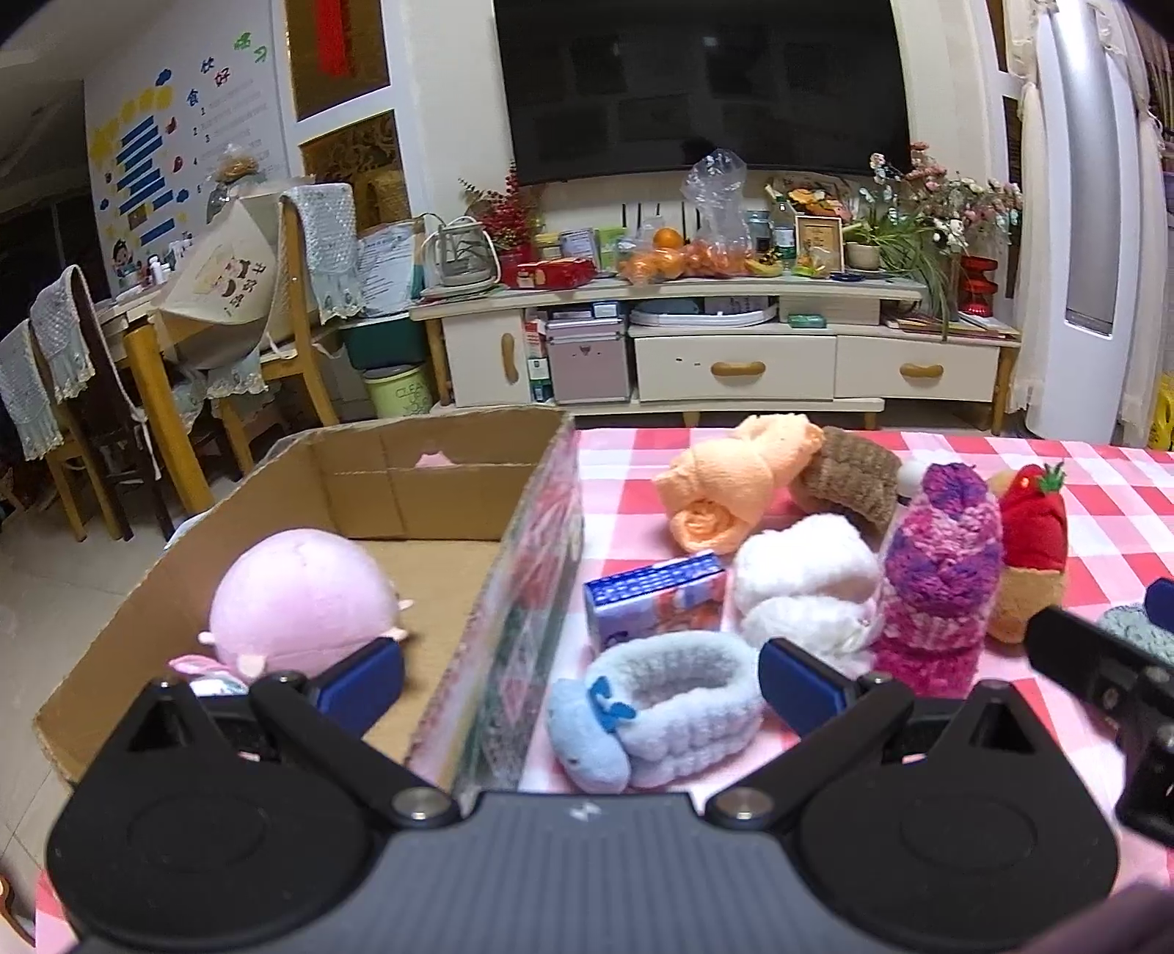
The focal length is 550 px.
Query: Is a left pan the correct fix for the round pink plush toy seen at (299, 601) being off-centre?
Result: yes
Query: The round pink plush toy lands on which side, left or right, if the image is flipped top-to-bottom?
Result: left
